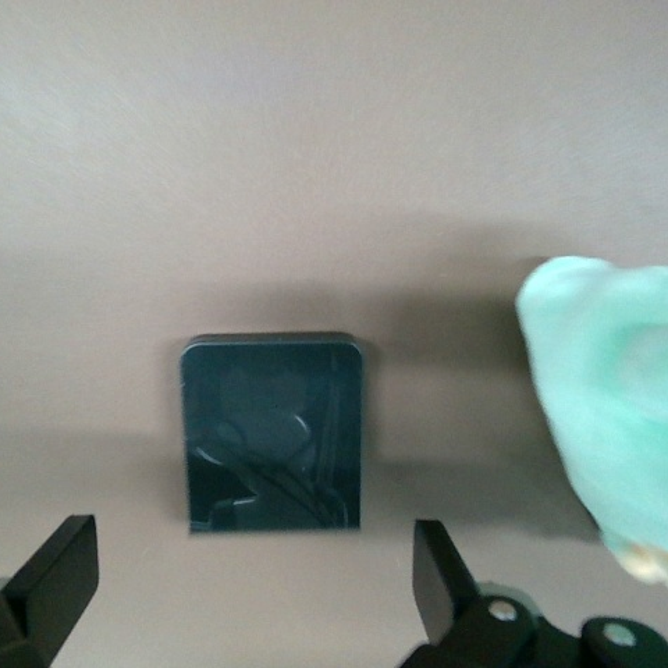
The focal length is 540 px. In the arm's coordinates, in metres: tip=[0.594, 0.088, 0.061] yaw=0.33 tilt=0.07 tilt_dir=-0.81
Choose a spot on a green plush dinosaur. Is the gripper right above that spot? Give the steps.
Green plush dinosaur: at (633, 347)
Spot straight below the gripper: (263, 455)
Offset right in the picture ≈ 0.108 m
Offset up in the picture ≈ 0.056 m
Picture right, in the arm's axes = (cos(yaw), sin(yaw)) = (cos(0.33), sin(0.33)) = (0.946, 0.324)
Picture up, in the arm's axes = (-sin(yaw), cos(yaw)) = (-0.324, 0.946)
Move = offset right × picture right + offset up × picture up = 0.108 × (0.946, 0.324) + 0.056 × (-0.324, 0.946) = (0.084, 0.088) m
New position = tip + move = (0.594, 0.088) + (0.084, 0.088) = (0.678, 0.176) m
Length of the move = √(0.084² + 0.088²) = 0.122 m
Lined up (within 0.02 m)? 0.122 ≥ 0.02, so no
